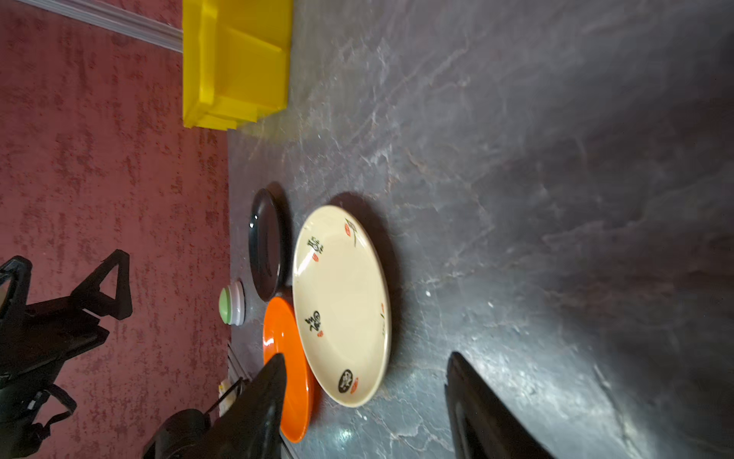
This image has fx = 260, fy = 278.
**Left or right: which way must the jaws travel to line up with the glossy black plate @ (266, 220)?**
Left.

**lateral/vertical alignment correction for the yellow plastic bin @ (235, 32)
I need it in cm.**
Left: 13.4 cm, up: 13.5 cm.

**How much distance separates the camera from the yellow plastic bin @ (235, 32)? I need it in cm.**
~28.1 cm.

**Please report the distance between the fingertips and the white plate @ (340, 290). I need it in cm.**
~14.6 cm.

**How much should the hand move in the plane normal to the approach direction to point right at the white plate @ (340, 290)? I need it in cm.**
Left: 1.8 cm, down: 7.2 cm.

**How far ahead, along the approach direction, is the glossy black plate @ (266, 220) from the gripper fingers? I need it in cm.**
~28.4 cm.

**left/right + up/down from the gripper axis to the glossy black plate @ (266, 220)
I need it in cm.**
Left: 13.9 cm, down: 8.2 cm.

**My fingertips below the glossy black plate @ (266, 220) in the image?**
Yes.

